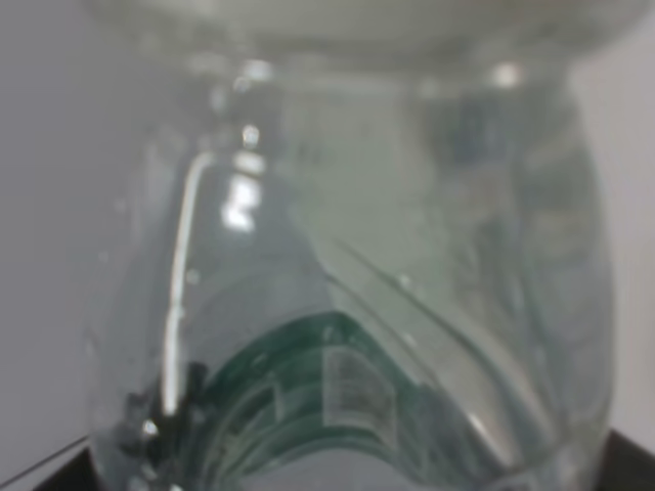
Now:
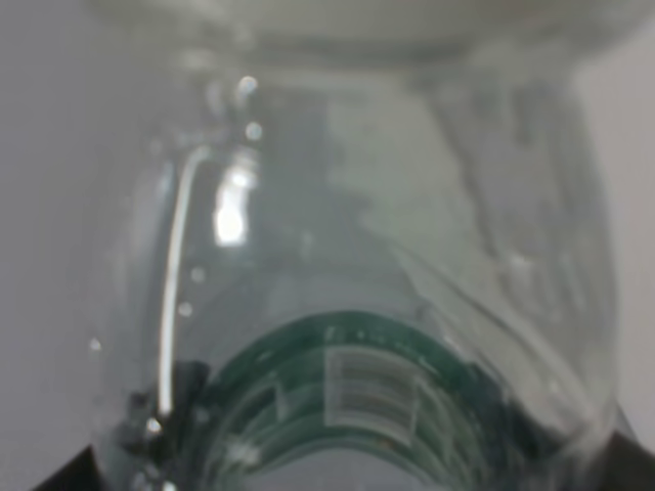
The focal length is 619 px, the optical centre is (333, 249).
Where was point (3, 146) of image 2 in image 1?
out of view
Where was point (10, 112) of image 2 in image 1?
out of view
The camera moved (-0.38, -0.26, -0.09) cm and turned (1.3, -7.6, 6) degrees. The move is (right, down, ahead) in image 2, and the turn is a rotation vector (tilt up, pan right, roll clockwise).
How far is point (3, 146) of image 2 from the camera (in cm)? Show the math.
Match in image 1: out of view, so can't triangulate
Depth by eye ~ 27.3 cm
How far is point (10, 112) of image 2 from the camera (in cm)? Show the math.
Match in image 1: out of view, so can't triangulate
Depth by eye ~ 27.2 cm
